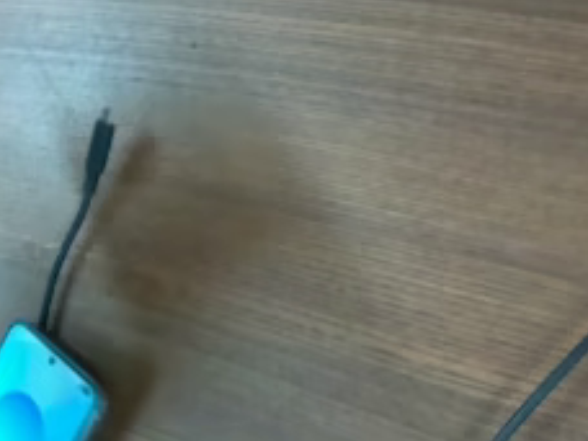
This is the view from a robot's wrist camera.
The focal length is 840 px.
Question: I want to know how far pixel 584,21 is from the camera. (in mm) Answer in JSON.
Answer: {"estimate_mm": 343}

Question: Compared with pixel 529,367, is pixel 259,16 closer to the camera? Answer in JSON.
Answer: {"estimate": false}

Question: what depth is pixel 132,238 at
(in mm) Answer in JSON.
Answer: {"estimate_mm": 386}

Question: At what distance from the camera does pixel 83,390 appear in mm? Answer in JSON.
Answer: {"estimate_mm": 360}

